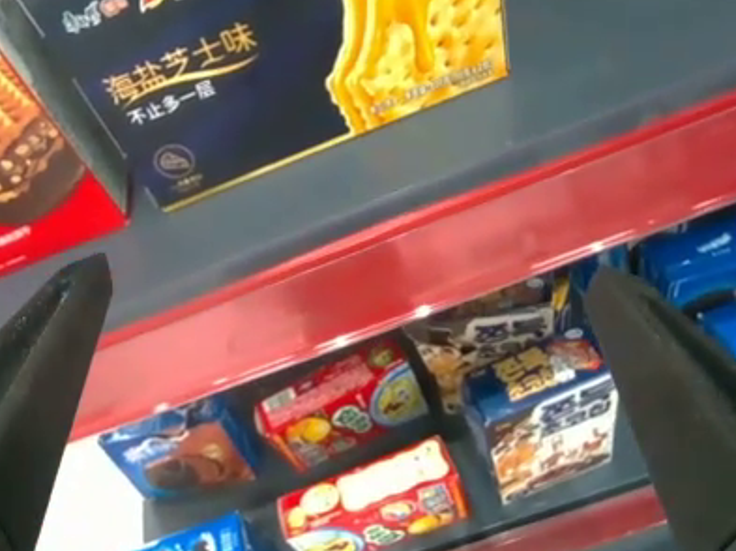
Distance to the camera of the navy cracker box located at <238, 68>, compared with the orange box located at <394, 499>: closer.
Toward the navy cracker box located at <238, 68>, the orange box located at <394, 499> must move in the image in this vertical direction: up.
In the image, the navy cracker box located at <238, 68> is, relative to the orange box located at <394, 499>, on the left.
